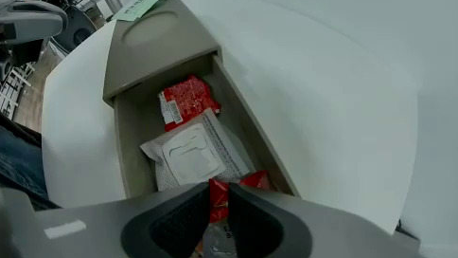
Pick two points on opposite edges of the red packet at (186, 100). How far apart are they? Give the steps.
Actual span ≈ 5.7 cm
Endpoints: (161, 110), (210, 91)
Span in the image = √((210 - 161)² + (110 - 91)²) = 53 px
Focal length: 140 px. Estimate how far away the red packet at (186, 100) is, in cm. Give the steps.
Depth = focal length · actual span / span in the image = 140 · 5.7 / 53 = 15.1 cm
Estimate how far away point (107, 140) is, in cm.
16.3
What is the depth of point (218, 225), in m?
0.11
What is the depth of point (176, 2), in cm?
18.4
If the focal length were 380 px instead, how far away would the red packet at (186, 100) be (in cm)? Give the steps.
Depth = focal length · actual span / span in the image = 380 · 5.7 / 53 = 40.9 cm
